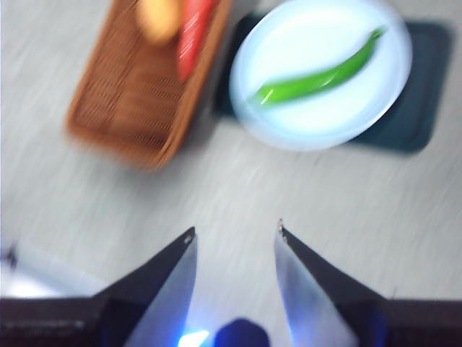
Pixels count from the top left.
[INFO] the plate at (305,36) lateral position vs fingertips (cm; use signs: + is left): -9
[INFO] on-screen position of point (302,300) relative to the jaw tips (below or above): below
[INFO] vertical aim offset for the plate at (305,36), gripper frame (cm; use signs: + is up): 8
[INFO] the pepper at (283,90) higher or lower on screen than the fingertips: higher
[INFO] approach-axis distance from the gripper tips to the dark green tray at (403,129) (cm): 25
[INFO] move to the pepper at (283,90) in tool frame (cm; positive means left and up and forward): [-5, 2, 29]
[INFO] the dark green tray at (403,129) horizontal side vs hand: right
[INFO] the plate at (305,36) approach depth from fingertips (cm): 35
